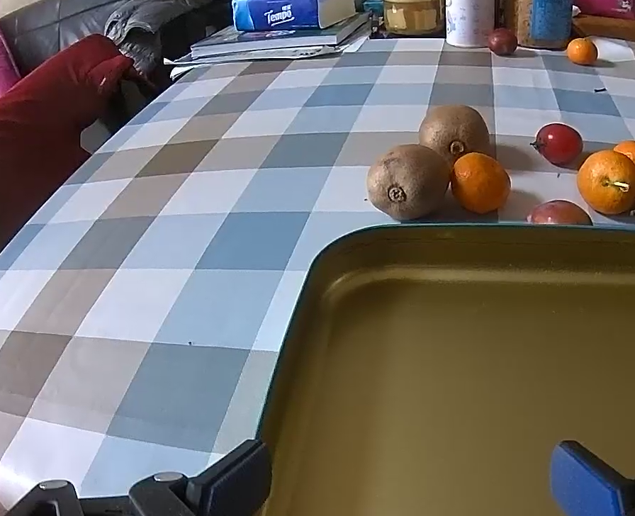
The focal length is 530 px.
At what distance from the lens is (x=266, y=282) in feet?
1.033

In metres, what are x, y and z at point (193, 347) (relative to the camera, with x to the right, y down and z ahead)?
(-0.069, 0.047, 0.282)

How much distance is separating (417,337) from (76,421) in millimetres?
188

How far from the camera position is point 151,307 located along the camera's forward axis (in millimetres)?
316

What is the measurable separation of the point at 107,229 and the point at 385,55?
1.345ft

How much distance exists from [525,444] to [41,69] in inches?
27.90

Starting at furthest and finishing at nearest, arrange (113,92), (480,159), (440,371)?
1. (113,92)
2. (480,159)
3. (440,371)

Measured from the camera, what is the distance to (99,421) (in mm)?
252

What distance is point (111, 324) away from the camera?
0.311 metres

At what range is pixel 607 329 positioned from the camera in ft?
0.785

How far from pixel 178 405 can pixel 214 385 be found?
0.070 ft

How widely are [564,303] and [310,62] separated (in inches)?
19.73

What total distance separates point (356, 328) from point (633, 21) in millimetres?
754

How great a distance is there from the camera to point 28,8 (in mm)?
1798

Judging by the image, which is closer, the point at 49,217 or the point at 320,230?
the point at 320,230

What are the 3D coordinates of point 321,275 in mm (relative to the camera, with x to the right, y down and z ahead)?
(2, 9, 280)

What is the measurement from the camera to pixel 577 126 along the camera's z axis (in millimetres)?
427

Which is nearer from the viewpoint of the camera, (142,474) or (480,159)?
(142,474)

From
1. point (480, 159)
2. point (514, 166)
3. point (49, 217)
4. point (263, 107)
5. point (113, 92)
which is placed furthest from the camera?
point (113, 92)

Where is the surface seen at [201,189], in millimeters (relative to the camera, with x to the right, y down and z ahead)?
(-95, -56, 423)

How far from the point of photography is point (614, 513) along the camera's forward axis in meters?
0.084

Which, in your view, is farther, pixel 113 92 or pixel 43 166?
pixel 113 92

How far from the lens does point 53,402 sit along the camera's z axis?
26.8 centimetres
